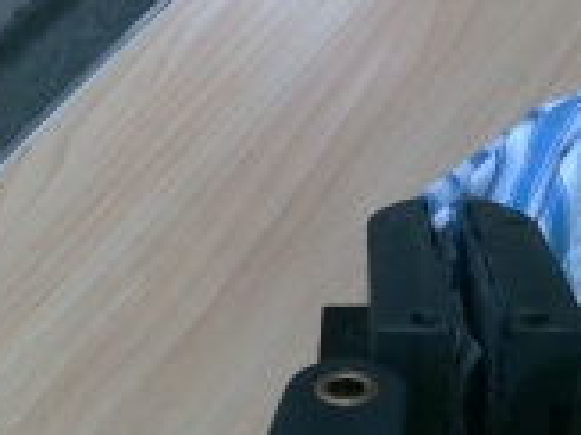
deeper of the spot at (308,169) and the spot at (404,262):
the spot at (308,169)
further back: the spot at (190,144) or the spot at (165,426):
the spot at (190,144)
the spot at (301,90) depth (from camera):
0.32 m
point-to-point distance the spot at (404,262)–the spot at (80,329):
0.23 m
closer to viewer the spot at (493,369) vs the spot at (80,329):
the spot at (493,369)
